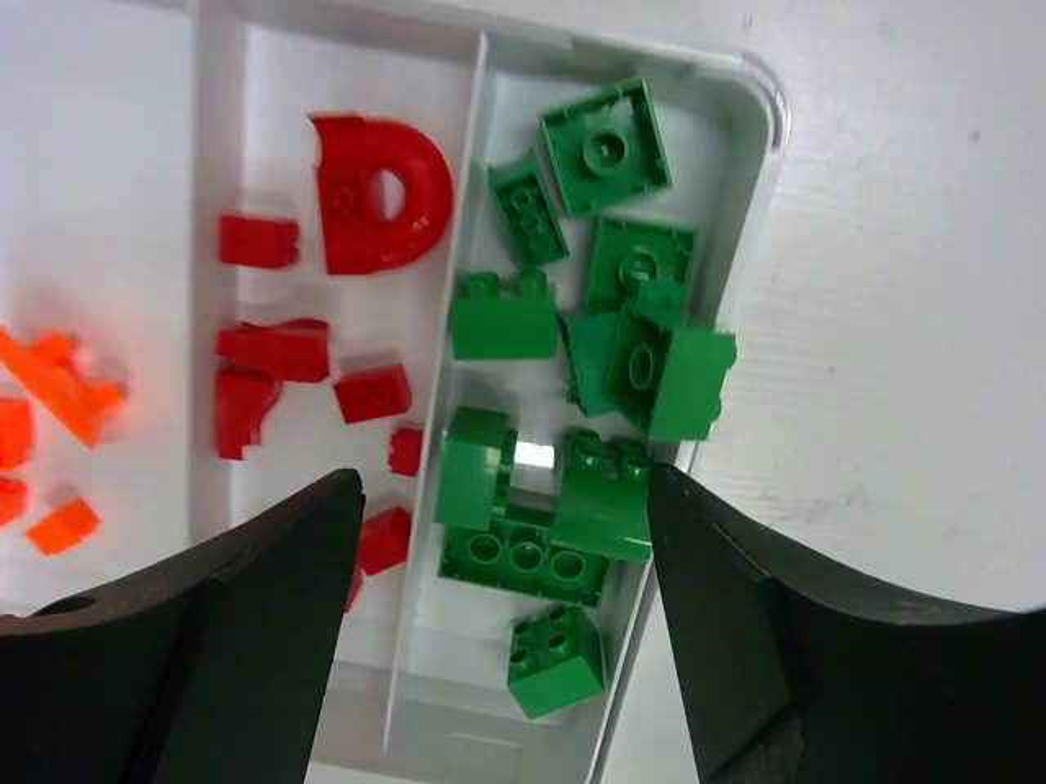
If I drew a straight line from the small green lego at pixel (481,440) to the green brick at pixel (528,219), how long would it be? Round it. -> 7 centimeters
How long is the small green lego at pixel (481,440) in actual size? Round it. -> 4 centimeters
How long would the green brick at pixel (528,219) be if I held it up to a ruler? Round it. -> 3 centimeters
